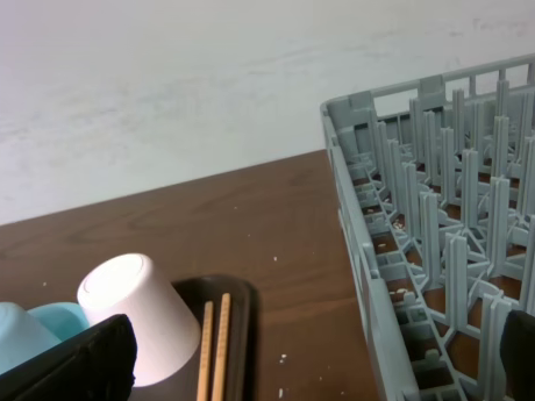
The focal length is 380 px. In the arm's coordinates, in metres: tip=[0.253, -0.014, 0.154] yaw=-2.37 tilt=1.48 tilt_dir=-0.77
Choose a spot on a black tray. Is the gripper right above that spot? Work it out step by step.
Black tray: pixel (166, 399)
Where the gripper would land: below the picture
Error right in the picture: about -0.146 m
Error up in the picture: about 0.103 m
Picture right, in the arm's axes = (cos(yaw), sin(yaw)) = (cos(-2.37), sin(-2.37)) = (-0.717, -0.697)
Picture up, in the arm's axes = (-sin(yaw), cos(yaw)) = (0.697, -0.717)
Move = error right * picture right + error up * picture up = -0.146 * (-0.717, -0.697) + 0.103 * (0.697, -0.717) = (0.176, 0.028) m
Goal = tip + move = (0.253, -0.014) + (0.176, 0.028) = (0.429, 0.014) m
Distance to move = sqrt(0.176^2 + 0.028^2) = 0.178 m
Lined up (within 0.02 m)? 0.178 >= 0.02, so no
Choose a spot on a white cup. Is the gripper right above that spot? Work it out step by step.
White cup: pixel (125, 288)
Where the gripper would land: below the picture
Error right in the picture: about -0.153 m
Error up in the picture: about 0.136 m
Picture right, in the arm's axes = (cos(yaw), sin(yaw)) = (cos(-2.37), sin(-2.37)) = (-0.717, -0.697)
Picture up, in the arm's axes = (-sin(yaw), cos(yaw)) = (0.697, -0.717)
Move = error right * picture right + error up * picture up = -0.153 * (-0.717, -0.697) + 0.136 * (0.697, -0.717) = (0.204, 0.009) m
Goal = tip + move = (0.253, -0.014) + (0.204, 0.009) = (0.457, -0.005) m
Distance to move = sqrt(0.204^2 + 0.009^2) = 0.204 m
Lined up (within 0.02 m)? 0.204 >= 0.02, so no
